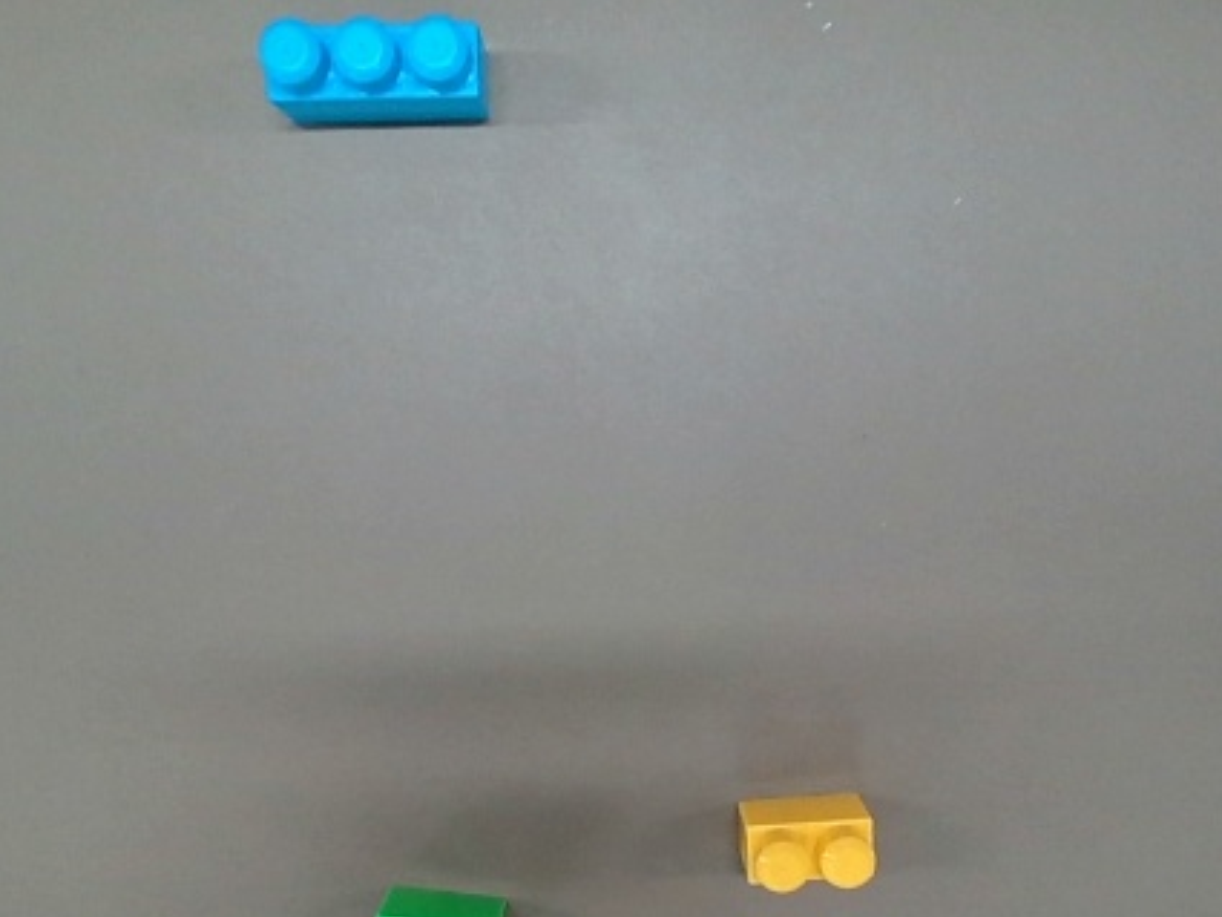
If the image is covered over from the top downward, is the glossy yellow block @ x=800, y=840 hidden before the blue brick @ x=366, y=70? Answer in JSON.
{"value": "no"}
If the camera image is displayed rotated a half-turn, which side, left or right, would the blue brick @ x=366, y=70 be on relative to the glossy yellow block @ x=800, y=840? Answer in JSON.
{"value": "right"}
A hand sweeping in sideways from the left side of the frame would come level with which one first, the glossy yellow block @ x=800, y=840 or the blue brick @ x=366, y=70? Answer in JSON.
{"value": "the blue brick"}
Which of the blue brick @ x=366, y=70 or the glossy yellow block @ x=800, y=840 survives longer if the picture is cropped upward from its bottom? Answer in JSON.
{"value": "the blue brick"}
